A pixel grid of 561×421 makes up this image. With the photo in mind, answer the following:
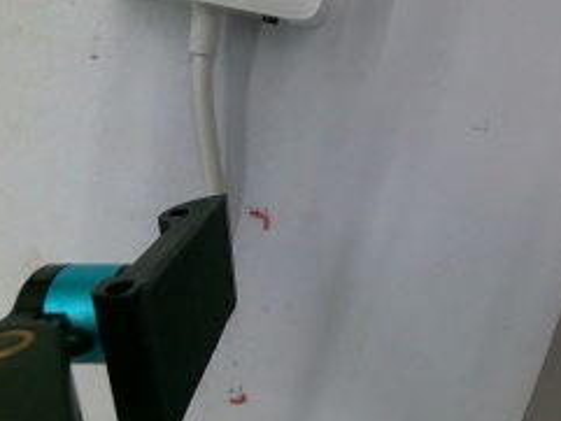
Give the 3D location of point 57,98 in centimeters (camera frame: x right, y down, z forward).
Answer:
(-9.0, -4.6, 22.5)

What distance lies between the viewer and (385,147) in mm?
209

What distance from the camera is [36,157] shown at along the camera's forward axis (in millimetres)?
233

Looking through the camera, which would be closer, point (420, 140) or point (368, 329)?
point (420, 140)

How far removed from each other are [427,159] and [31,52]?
167 mm

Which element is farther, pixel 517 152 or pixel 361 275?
pixel 361 275

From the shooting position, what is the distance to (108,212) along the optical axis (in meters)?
0.24

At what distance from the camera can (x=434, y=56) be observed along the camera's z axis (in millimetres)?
197

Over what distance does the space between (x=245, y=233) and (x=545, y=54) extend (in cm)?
14.7

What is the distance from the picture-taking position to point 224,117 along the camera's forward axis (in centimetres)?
21.6

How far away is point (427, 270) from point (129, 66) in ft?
0.50

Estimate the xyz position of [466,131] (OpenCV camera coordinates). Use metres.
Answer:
(0.078, -0.033, 0.202)

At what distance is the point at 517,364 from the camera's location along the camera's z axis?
22.7 cm

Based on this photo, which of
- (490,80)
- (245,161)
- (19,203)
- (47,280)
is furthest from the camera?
(19,203)

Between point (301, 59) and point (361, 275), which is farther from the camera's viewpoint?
point (361, 275)

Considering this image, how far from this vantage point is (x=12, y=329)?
7.5cm

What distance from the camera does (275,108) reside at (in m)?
0.21

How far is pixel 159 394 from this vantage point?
7.9 cm

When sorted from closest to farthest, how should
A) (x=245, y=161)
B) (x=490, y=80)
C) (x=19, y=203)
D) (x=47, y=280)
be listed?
1. (x=47, y=280)
2. (x=490, y=80)
3. (x=245, y=161)
4. (x=19, y=203)

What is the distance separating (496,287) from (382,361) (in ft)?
0.21

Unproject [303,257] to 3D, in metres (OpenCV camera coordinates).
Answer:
(0.011, 0.021, 0.228)

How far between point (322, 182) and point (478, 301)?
91 mm

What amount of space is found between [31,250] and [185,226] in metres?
0.18
